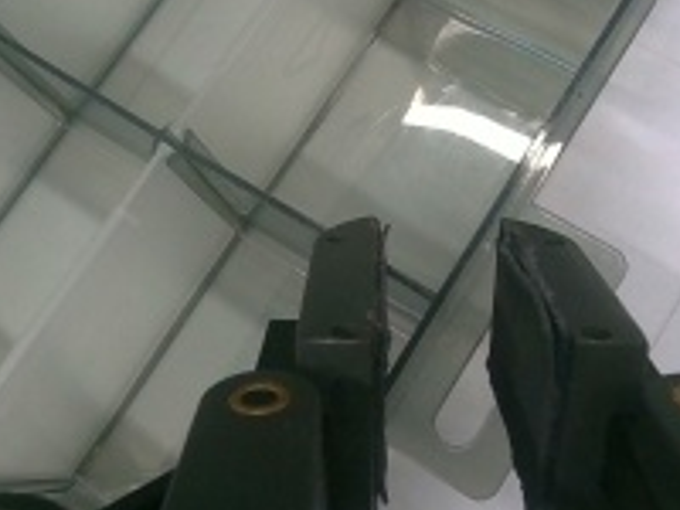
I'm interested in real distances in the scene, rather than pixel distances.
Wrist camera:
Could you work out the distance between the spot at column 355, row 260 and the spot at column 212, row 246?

6.1 cm

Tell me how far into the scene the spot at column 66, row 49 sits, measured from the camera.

15.5 cm

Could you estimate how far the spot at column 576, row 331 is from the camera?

7.2 cm

